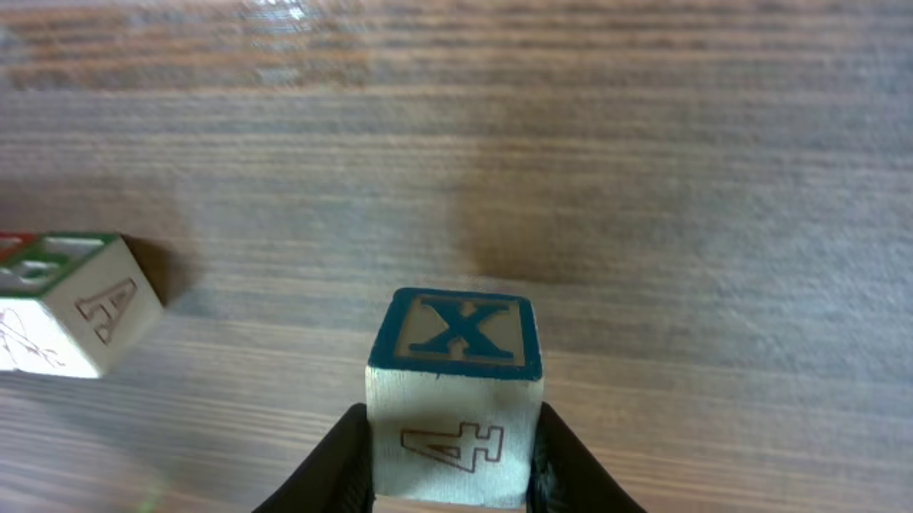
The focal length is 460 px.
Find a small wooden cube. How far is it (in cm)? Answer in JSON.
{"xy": [454, 384], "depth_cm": 7.5}
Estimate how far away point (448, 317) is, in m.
0.090
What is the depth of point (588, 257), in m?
0.113
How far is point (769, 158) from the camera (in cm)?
9.2
